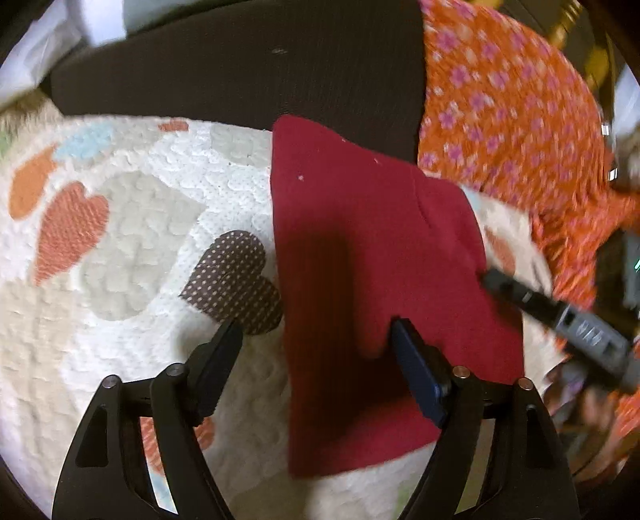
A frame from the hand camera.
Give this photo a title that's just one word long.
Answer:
Fabrics
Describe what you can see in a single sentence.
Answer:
My black gripper jaws are over a folded dark red cloth lying on a pale quilt with heart shapes, with a floral orange fabric and a dark cushion-like surface beyond it.
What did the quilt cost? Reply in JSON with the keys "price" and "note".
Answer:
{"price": null, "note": "The photo doesn't show what the quilt cost, so I can't tell."}
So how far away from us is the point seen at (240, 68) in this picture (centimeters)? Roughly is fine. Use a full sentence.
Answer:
From the lens, the point seen at (240, 68) is about 22 cm away.
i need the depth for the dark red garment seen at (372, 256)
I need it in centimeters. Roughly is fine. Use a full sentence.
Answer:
The depth of the dark red garment seen at (372, 256) is 14 cm.
